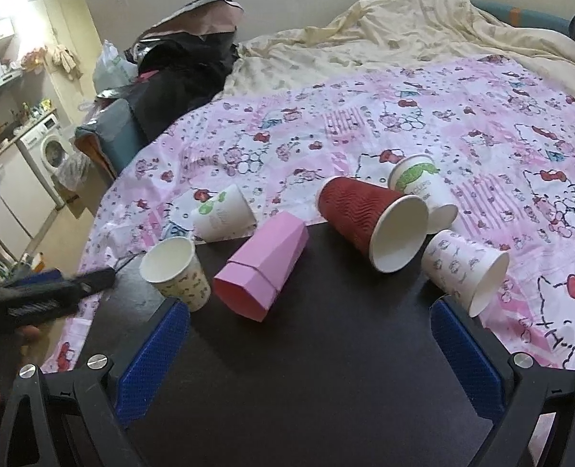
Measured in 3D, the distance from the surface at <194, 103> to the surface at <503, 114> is 106.1 cm.
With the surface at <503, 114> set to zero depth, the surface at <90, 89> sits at 202.7 cm.
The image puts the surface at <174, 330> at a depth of 10.0 cm.
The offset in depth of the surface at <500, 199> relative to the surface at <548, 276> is 9.2 cm.
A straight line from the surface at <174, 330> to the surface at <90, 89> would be 362.1 cm long.
